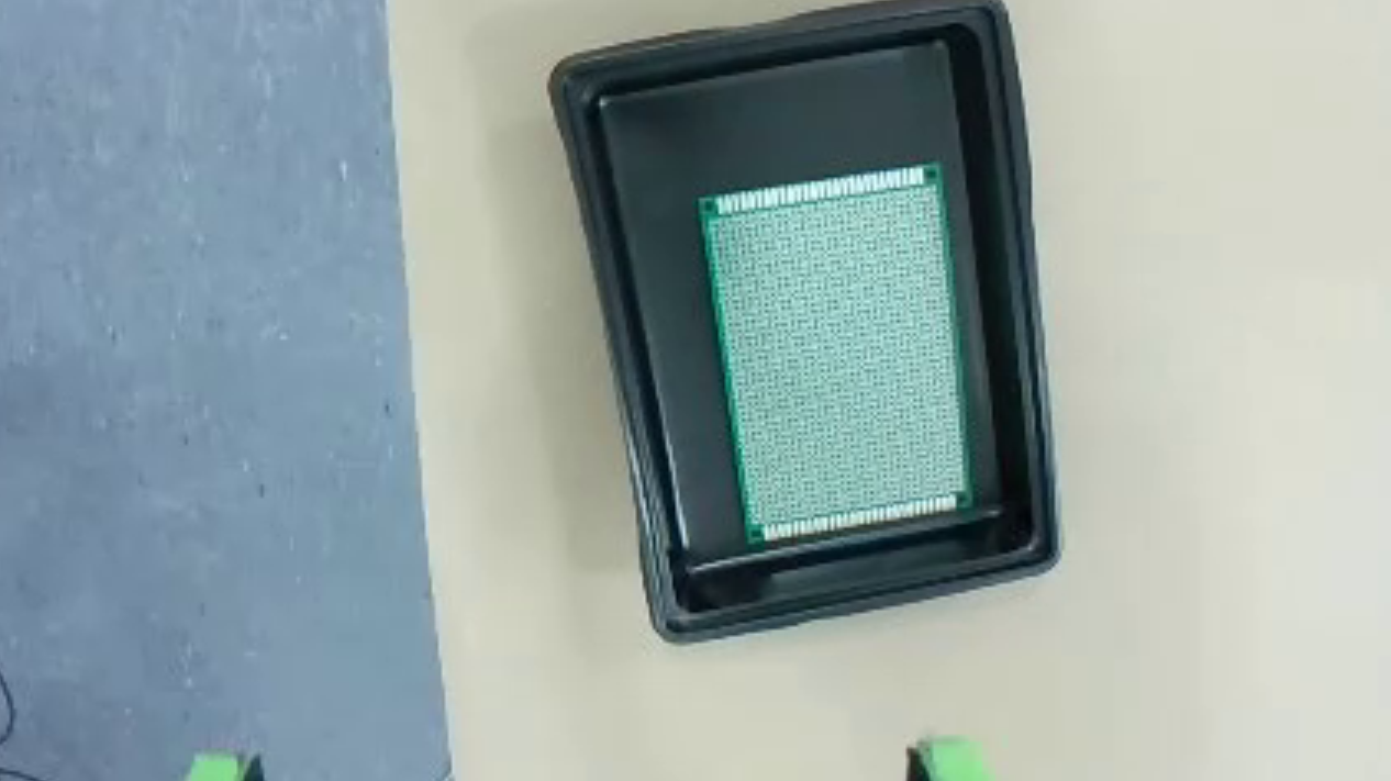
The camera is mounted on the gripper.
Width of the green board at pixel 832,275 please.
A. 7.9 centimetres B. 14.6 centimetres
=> A
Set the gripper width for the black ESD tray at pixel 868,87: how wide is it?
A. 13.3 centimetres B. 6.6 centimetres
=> A
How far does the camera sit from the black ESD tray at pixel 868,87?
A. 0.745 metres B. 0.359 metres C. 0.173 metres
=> B
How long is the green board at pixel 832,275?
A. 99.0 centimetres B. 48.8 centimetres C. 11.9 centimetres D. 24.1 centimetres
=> C
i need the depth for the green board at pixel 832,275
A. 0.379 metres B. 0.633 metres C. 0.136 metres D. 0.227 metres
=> A
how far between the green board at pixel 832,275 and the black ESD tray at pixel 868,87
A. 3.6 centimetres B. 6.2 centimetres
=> B
